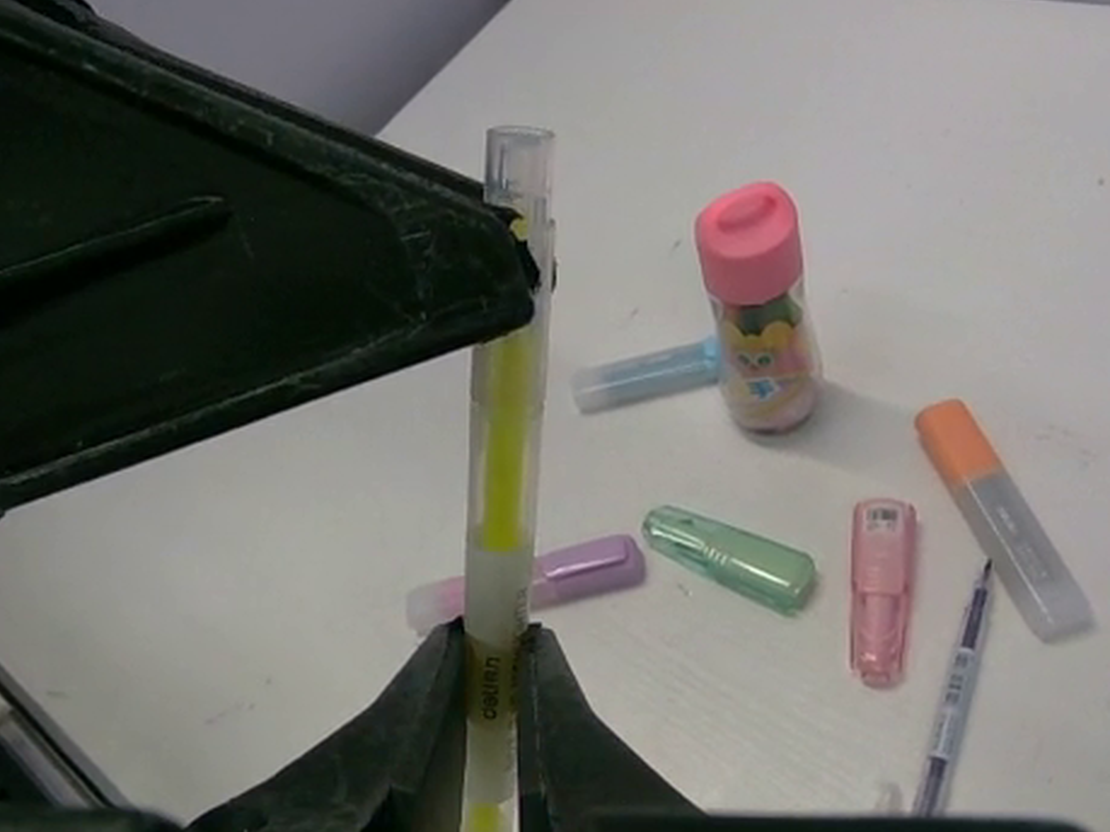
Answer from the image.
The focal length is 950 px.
Q1. What's the minimum gripper opening that fits around the pink-capped bottle @ [746, 228]?
A1. 1.5 inches

Q2. How distant is the yellow pen @ [504, 366] from the pink-capped bottle @ [746, 228]?
A2. 11.6 inches

Q3. Which is the far one, the pink-capped bottle @ [746, 228] or the yellow pen?
A3. the pink-capped bottle

